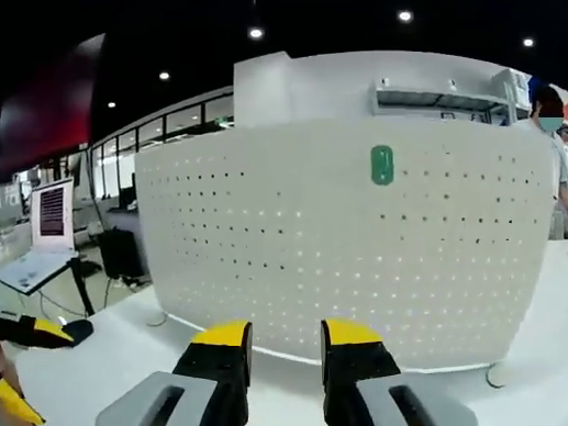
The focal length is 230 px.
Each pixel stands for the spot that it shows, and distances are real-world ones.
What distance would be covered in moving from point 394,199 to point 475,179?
10.7 cm

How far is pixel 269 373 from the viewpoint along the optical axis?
310 millimetres

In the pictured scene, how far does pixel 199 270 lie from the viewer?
0.377 metres

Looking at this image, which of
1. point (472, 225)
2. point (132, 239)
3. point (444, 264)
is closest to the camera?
point (472, 225)

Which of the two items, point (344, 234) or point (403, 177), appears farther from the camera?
point (344, 234)

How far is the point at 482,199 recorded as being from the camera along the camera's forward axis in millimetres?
200

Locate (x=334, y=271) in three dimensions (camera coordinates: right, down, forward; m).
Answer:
(0.065, 0.075, 0.287)

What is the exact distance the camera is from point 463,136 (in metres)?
0.197

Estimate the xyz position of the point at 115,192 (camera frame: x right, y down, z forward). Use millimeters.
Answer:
(-3956, -479, 4423)

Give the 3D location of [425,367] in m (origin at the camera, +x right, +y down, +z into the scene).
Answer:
(0.226, 0.247, 0.259)

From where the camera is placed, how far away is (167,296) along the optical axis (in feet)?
1.437

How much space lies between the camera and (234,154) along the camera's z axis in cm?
30.7

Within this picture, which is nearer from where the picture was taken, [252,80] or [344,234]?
[344,234]

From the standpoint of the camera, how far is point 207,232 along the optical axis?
1.156 feet

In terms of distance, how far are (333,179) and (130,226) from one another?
8.452ft

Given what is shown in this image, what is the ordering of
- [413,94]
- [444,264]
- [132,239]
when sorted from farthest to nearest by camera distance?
[132,239]
[413,94]
[444,264]

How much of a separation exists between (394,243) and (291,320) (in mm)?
189

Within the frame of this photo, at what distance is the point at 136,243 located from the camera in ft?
7.040

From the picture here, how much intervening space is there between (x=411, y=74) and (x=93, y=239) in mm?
5601

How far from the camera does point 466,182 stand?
0.206m

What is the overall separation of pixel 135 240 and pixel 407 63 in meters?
3.722

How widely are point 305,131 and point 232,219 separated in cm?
15.9

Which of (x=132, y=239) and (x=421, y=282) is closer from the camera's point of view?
(x=421, y=282)
